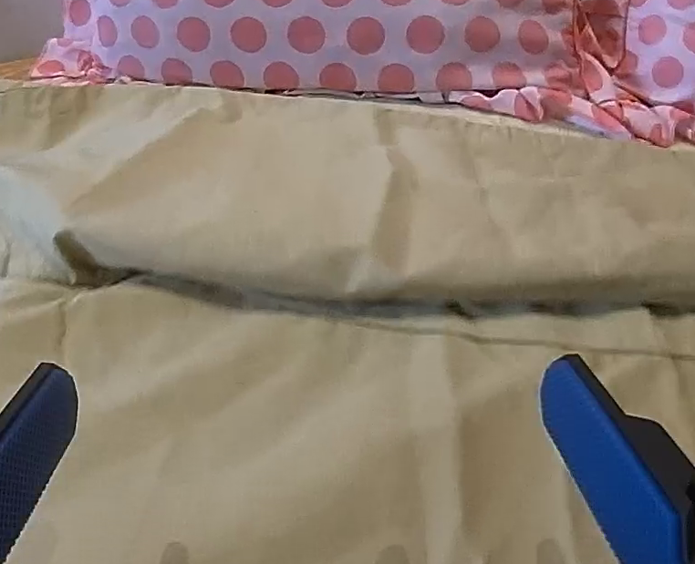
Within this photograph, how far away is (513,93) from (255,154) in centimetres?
20.9

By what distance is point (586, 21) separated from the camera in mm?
413

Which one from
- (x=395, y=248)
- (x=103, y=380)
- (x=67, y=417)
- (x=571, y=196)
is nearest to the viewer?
(x=67, y=417)

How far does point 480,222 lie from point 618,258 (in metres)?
0.07

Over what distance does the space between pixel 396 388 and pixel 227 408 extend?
6.1 centimetres

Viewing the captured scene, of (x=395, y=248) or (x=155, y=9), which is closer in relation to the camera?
(x=395, y=248)

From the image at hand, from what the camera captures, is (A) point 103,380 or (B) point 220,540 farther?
(A) point 103,380

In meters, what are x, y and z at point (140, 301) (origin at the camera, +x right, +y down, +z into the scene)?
(-0.088, 0.010, 0.228)

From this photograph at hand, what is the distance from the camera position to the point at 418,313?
9.20 inches

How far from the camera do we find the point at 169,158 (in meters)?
0.29

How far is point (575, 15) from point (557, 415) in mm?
409

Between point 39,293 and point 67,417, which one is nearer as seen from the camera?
point 67,417

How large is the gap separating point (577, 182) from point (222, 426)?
0.21m

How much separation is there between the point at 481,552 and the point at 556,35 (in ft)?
1.27

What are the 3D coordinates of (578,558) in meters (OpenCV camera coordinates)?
(0.074, 0.091, 0.155)

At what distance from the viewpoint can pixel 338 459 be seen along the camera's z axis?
183 millimetres

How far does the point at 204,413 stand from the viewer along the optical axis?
0.20 metres

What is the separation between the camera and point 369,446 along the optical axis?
0.18m

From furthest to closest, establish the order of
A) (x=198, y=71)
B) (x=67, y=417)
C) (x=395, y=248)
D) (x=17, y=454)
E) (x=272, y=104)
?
1. (x=198, y=71)
2. (x=272, y=104)
3. (x=395, y=248)
4. (x=67, y=417)
5. (x=17, y=454)

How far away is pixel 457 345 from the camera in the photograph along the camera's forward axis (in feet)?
0.72

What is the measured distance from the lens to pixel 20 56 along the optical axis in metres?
0.54

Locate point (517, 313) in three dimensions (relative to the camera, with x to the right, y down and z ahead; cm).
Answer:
(7.3, 1.5, 23.5)

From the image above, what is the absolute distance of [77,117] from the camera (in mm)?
357
